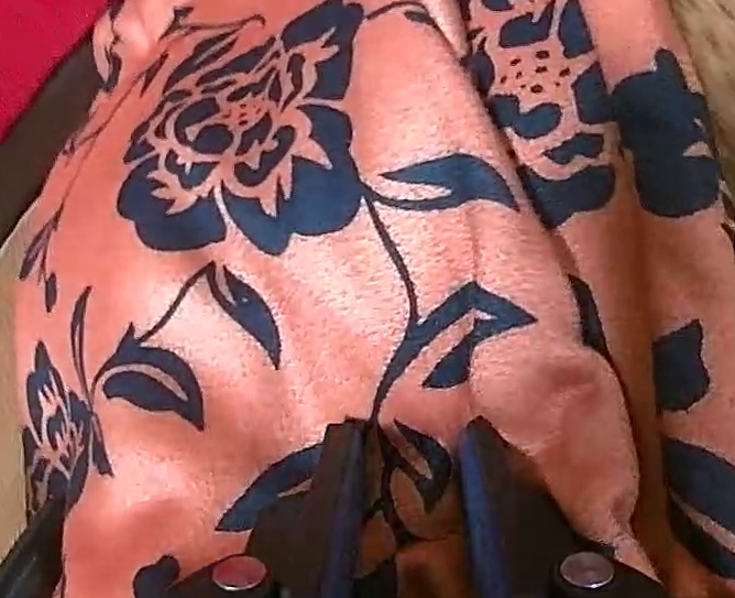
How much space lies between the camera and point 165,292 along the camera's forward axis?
14.1 cm

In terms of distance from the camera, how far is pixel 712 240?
105 mm

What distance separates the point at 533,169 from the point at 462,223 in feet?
0.06

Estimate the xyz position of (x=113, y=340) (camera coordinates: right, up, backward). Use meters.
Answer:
(-0.057, -0.010, -0.144)

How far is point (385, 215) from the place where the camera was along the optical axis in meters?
0.12

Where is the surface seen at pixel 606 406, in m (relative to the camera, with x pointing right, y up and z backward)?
(0.038, -0.017, -0.101)

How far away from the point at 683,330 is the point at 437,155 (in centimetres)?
5.5

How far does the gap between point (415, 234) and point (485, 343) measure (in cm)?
2.5

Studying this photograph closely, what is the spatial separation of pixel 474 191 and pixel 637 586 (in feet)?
0.24

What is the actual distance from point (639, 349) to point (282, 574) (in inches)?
2.68

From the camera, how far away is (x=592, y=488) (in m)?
0.10

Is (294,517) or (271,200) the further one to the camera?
(271,200)

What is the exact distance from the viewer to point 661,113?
0.11 metres

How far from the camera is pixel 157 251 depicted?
0.477 ft

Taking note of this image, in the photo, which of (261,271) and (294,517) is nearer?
(294,517)

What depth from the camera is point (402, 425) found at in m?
0.12

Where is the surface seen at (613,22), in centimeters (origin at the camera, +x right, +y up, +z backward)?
(4.9, 5.5, -12.0)

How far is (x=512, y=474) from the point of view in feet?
0.32

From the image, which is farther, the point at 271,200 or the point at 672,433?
the point at 271,200

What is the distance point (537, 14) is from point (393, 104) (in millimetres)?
38

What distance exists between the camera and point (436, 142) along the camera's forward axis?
124 millimetres
